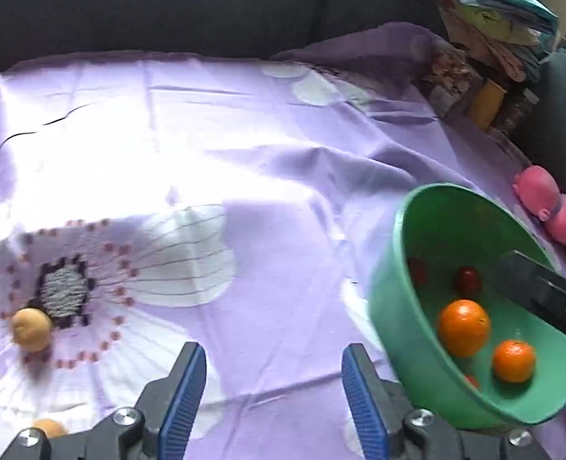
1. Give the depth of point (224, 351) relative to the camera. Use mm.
199 mm
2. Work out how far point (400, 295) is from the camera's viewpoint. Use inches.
7.5 in
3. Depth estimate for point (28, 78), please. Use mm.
333 mm
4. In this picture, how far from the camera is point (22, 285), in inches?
7.0 in
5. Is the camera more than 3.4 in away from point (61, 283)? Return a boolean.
true
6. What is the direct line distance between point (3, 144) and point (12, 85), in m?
0.152 m
